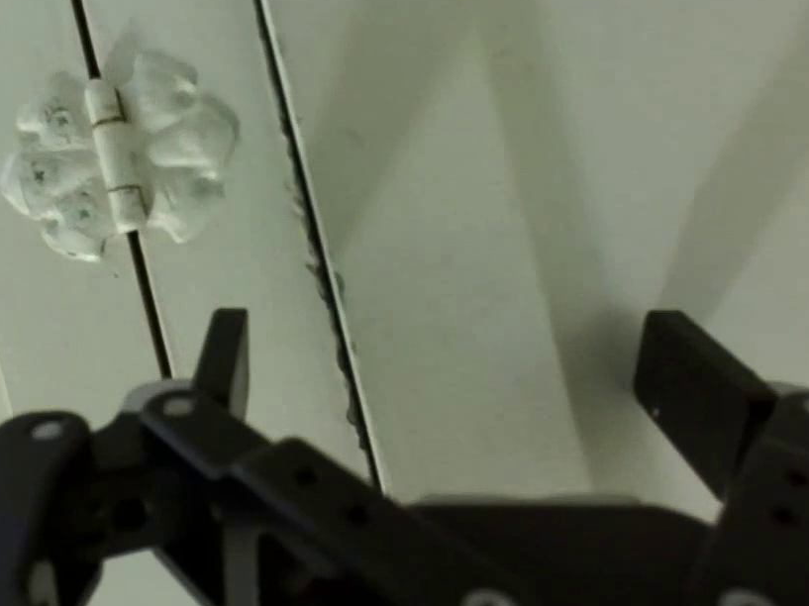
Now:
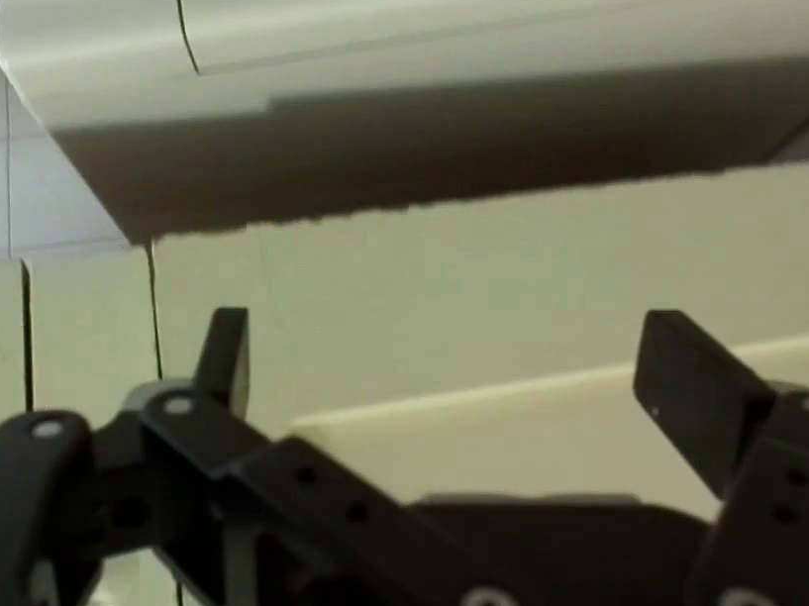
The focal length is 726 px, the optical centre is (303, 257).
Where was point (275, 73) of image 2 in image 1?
out of view
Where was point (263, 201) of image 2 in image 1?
out of view
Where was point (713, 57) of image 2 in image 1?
out of view
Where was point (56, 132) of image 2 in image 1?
out of view
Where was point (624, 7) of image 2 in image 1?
out of view
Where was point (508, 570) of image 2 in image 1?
on the gripper
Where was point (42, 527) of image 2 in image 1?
on the gripper
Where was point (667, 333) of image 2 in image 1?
on the gripper
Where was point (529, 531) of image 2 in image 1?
on the gripper
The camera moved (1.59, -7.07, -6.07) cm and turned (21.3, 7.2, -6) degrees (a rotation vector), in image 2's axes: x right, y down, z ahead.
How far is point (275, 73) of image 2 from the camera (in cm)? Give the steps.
Same point in image 1: out of view, so can't triangulate
Depth: about 33.6 cm
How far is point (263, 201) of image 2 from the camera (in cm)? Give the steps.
Same point in image 1: out of view, so can't triangulate
Depth: about 45.5 cm
